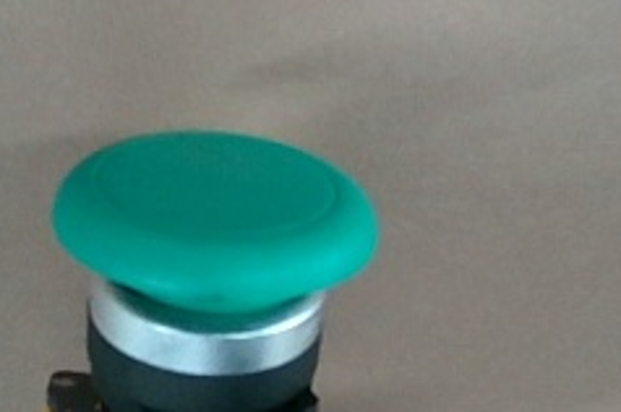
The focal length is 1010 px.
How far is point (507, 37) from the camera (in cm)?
16.5
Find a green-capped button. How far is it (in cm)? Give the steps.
Position in the image: (202, 222)
Edge pixels: (56, 205), (378, 240)
Size in the image = √((378 - 56)² + (240 - 205)²) = 324 px
Actual size ≈ 4.3 cm
Distance = focal length · actual size / size in the image = 1010 · 4.3 / 324 = 13.4 cm
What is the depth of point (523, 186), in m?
0.17
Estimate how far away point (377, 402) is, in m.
0.18
